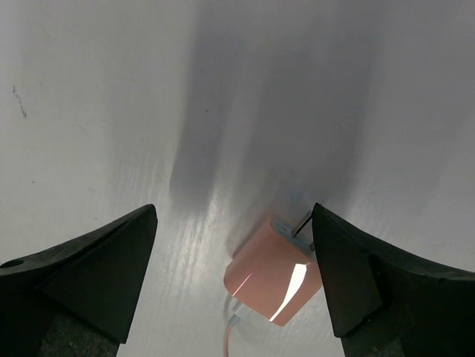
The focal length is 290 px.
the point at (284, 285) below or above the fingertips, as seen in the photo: below
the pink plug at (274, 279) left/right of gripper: right
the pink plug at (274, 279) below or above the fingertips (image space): below
